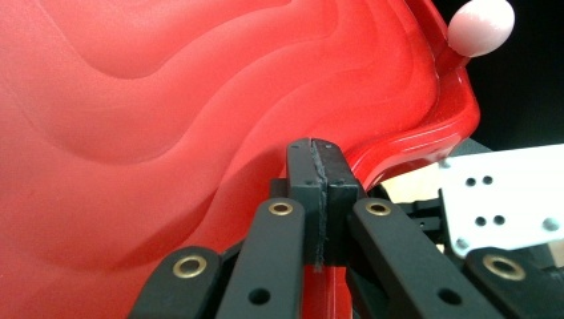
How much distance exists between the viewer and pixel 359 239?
69mm

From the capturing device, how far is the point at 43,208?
0.08m

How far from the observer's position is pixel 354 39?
15.3 centimetres

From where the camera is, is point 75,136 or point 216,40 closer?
point 75,136

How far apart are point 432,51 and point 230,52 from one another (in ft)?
0.45

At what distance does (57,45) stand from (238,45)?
2.43 inches

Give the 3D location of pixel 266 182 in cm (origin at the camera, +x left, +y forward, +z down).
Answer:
(0.5, 10.7, 0.9)

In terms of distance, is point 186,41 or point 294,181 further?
point 186,41

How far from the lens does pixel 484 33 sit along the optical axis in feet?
0.51

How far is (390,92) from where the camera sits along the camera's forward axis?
0.16 m

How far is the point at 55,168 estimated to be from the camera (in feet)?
0.28

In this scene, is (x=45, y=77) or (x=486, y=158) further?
(x=486, y=158)

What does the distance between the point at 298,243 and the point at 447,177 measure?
0.430 ft

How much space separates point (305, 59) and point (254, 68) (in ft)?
0.09

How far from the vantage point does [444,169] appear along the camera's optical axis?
0.524 ft

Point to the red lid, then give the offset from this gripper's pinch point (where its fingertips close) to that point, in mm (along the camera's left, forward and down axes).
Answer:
[165, 120], offset (51, -11, -20)

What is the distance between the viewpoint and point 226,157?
0.11 meters

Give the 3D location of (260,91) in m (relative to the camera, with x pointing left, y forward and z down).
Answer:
(0.009, 0.122, -0.029)
